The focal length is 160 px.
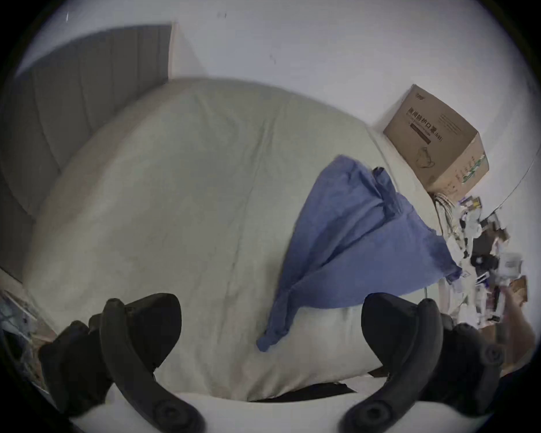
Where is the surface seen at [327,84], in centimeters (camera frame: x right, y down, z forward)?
(33.5, -78.4, 73.3)

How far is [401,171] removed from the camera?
0.601 m

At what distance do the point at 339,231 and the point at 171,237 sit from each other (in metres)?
0.280

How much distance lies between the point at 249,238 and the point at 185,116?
425mm

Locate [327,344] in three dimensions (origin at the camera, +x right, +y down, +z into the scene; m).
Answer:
(0.080, 0.181, 0.176)

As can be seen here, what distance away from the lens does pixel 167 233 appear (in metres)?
0.211

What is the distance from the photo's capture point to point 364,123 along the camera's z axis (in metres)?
0.886

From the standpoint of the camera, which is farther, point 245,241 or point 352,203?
point 352,203

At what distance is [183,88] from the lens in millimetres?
536

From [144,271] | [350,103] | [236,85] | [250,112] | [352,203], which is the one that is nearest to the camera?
[144,271]

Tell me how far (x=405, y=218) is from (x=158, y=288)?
55.0 cm

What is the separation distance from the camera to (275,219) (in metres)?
0.271

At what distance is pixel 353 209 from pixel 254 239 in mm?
228

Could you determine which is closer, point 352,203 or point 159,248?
point 159,248

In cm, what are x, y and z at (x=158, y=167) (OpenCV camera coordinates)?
(-22.3, -9.7, 26.8)

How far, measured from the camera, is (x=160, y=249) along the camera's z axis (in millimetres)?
195

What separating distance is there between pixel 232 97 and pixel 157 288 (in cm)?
67.6

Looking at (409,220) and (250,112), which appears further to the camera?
(250,112)

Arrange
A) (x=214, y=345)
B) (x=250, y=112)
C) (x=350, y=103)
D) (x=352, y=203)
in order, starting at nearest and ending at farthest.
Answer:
(x=214, y=345) < (x=352, y=203) < (x=250, y=112) < (x=350, y=103)

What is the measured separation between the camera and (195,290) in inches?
7.15

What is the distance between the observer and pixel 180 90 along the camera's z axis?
520 mm

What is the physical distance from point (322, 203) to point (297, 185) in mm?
63

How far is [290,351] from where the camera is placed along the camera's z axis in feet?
0.537
